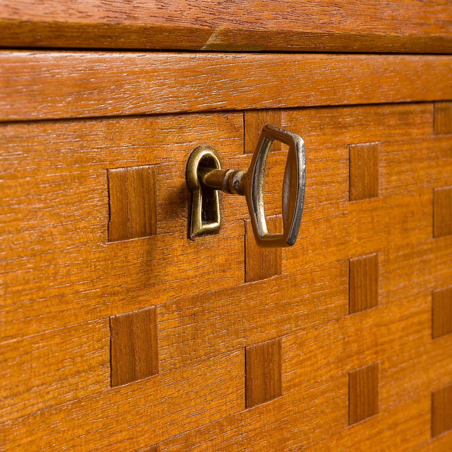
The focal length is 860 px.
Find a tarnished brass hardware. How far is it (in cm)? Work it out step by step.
Position in the image: (251, 187)
Endpoints: (192, 190), (305, 184)
Size in the image = √((305 − 192)² + (190 − 184)²) = 113 px
Actual size ≈ 2.9 cm
Distance = focal length × actual size ÷ size in the image = 860 × 2.9 ÷ 113 = 22.1 cm
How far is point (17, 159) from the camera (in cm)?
20.6
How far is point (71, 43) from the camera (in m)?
0.209
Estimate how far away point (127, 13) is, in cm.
21.4
